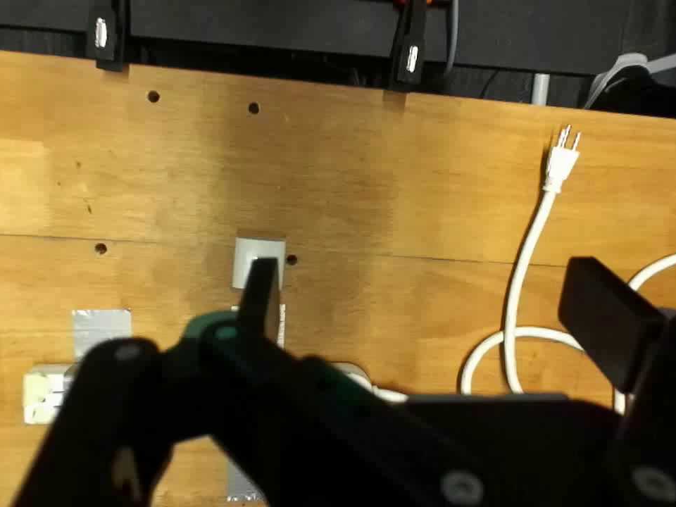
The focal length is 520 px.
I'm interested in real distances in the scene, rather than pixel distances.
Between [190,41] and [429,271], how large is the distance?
0.917ft

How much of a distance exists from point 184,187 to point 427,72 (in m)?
0.231

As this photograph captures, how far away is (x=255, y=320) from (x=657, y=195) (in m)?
0.489

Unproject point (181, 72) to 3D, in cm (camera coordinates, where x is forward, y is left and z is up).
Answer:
(41.8, 12.6, 14.6)

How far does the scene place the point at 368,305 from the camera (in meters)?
0.470

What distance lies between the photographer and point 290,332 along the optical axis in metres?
0.466

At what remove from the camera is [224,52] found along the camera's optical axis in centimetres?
43.1

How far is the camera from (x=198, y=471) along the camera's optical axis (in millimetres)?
478

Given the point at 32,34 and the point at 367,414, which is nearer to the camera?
the point at 367,414

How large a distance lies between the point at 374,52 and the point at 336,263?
18.1 cm

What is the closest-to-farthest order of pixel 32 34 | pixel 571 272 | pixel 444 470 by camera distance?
pixel 444 470 < pixel 571 272 < pixel 32 34

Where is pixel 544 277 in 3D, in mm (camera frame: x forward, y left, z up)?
(486, -195, -23)

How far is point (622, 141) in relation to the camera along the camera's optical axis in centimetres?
47.3

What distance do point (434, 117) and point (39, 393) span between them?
1.314 ft

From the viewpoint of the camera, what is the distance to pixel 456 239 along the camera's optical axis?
1.539 ft

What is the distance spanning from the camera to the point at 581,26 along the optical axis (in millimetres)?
449

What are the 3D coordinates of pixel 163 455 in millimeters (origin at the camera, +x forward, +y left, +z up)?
(108, 36, -42)

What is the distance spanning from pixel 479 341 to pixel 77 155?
388 millimetres

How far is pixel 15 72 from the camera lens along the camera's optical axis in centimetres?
40.4

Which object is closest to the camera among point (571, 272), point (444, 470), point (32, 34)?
point (444, 470)

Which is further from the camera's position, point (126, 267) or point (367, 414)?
point (126, 267)

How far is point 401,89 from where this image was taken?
43.5cm

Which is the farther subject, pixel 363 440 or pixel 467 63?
pixel 467 63
